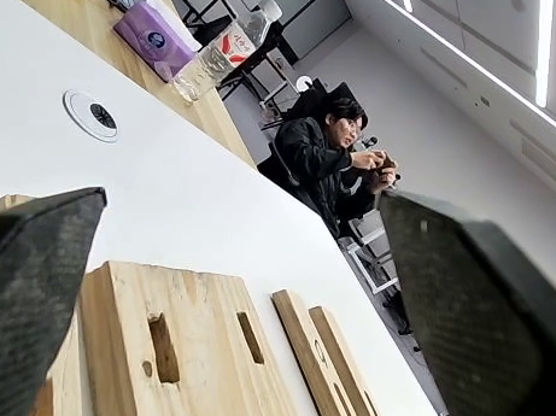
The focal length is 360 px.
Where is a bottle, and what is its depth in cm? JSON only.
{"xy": [214, 63], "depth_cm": 64.4}
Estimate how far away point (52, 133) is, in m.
0.288
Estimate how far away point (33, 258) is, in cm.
6.4
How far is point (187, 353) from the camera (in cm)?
21.5
